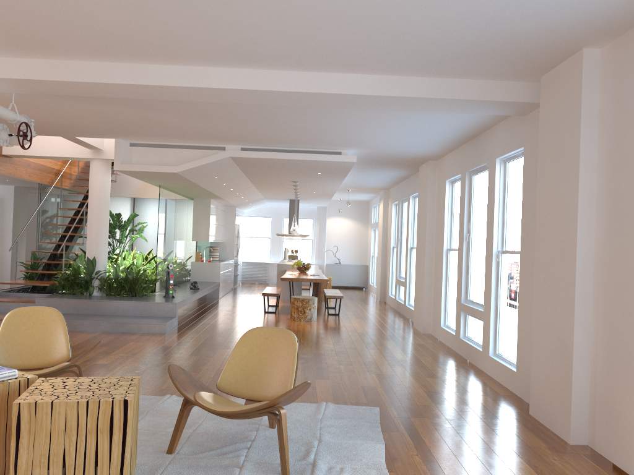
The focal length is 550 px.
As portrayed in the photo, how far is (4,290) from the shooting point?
9.05 metres

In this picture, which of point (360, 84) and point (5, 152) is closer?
point (360, 84)

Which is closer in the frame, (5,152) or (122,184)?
(5,152)

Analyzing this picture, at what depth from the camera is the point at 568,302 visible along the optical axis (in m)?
3.96

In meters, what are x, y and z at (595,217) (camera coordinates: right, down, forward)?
(1.96, -0.14, 3.86)

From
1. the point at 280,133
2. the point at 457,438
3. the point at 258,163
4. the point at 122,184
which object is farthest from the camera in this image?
the point at 122,184

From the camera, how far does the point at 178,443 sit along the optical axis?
3.41 meters

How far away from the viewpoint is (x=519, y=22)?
349 centimetres

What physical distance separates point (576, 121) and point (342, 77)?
6.15ft

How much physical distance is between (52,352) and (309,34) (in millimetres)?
3146

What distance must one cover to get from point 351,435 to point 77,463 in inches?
73.0

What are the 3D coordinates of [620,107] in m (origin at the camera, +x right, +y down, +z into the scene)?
(2.00, -0.86, 3.61)

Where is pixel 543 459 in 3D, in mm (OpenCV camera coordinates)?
(1464, 1440, 3551)

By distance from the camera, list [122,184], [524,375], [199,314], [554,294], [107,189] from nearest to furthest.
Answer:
[554,294] → [524,375] → [107,189] → [199,314] → [122,184]

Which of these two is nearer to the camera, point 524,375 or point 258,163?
point 524,375

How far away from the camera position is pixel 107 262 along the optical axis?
32.3 feet

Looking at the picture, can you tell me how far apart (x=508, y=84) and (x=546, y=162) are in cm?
80

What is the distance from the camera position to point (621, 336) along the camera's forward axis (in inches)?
138

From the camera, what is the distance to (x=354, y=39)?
3892mm

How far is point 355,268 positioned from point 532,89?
12302 millimetres

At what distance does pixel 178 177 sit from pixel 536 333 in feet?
19.0

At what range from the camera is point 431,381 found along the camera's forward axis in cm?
552

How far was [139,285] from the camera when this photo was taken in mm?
9201
